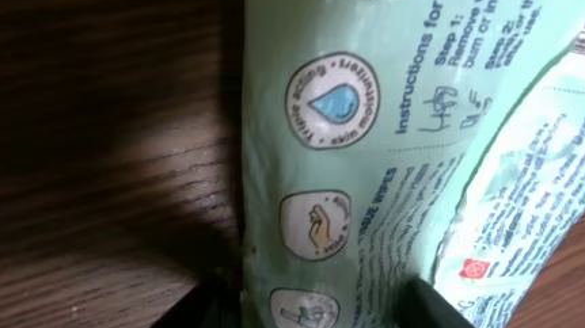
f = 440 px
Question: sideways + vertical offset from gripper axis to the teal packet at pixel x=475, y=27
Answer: Slide 2.5 cm right and 5.8 cm up.

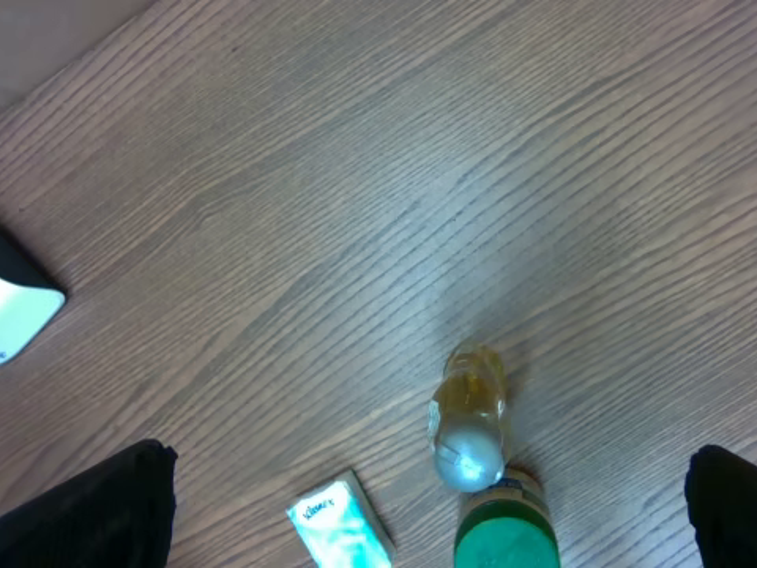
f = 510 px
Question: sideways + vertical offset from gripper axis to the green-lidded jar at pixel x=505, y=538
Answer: Slide 3.7 cm right and 19.8 cm down.

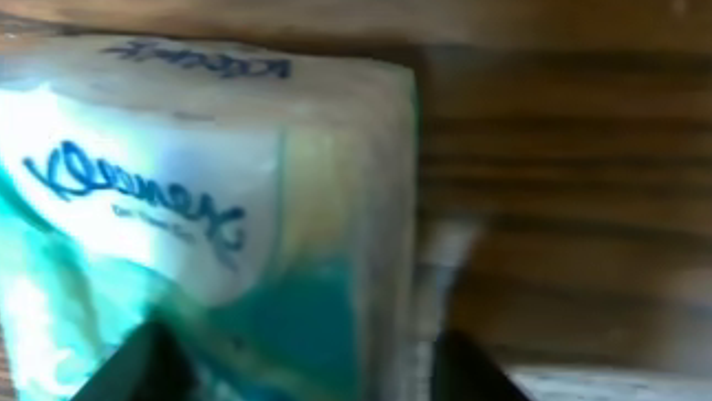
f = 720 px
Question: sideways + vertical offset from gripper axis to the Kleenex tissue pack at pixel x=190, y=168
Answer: Slide 1.4 cm left and 3.3 cm up.

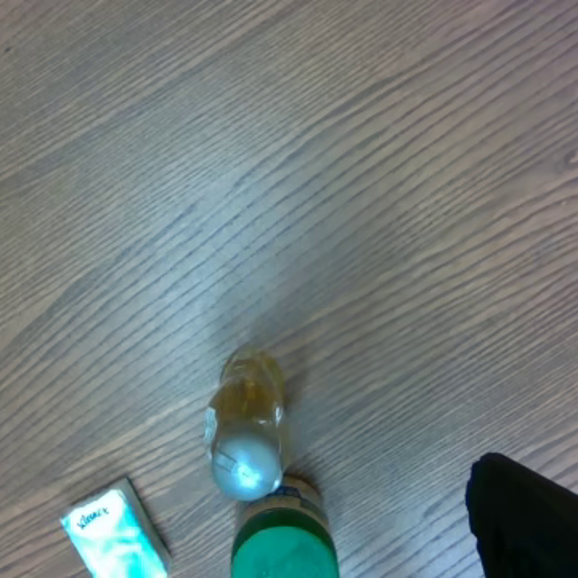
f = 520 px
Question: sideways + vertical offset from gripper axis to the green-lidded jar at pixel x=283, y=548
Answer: Slide 3.6 cm right and 19.8 cm down.

